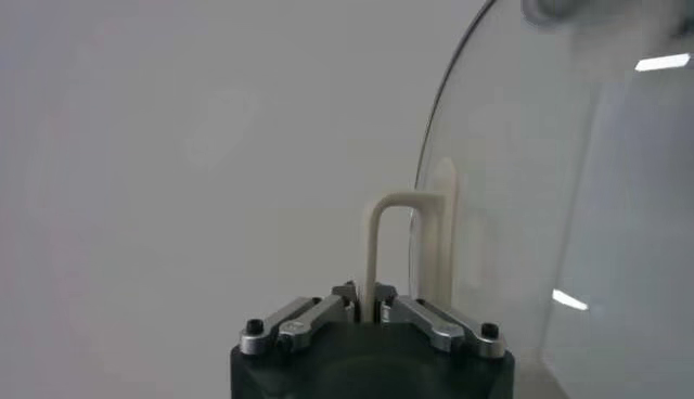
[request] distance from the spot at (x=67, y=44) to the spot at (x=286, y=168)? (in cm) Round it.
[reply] About 45 centimetres.
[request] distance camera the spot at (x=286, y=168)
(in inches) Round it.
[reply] Maybe 24 inches.
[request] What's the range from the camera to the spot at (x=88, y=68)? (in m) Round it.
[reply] The spot at (x=88, y=68) sits about 0.63 metres away.
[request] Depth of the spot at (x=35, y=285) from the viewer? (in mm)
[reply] 708 millimetres or so.
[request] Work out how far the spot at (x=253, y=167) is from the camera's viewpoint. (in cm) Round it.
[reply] The camera is 62 centimetres from the spot at (x=253, y=167).
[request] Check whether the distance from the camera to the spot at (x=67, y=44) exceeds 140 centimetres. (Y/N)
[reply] N
